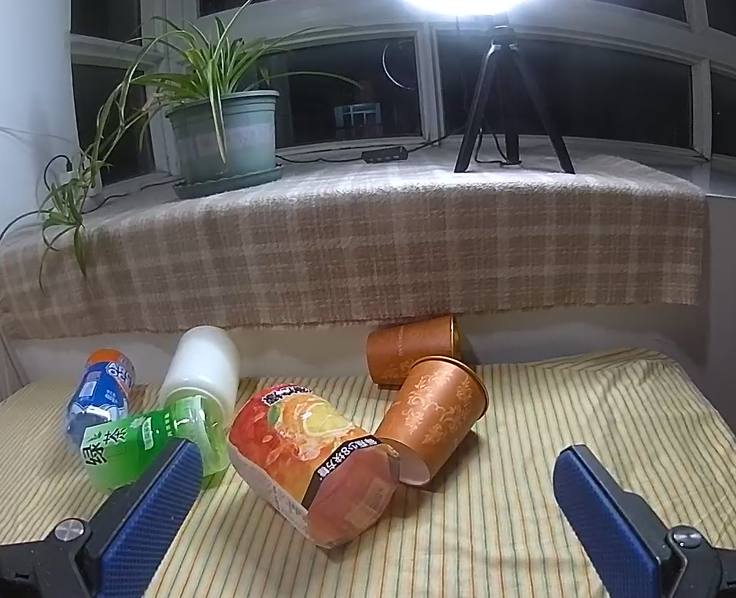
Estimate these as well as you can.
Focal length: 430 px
How much larger is the depth of the point at x=232, y=223 than that of the point at x=342, y=438 (meters)? Format: JSON

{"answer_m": 0.149}

How far into the scene is the point at x=404, y=490, counting from the camera (meters)? Format: JSON

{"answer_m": 0.290}

How far away does the point at x=509, y=312 sit from the point where this was shot (meters)? Format: JSON

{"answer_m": 0.413}

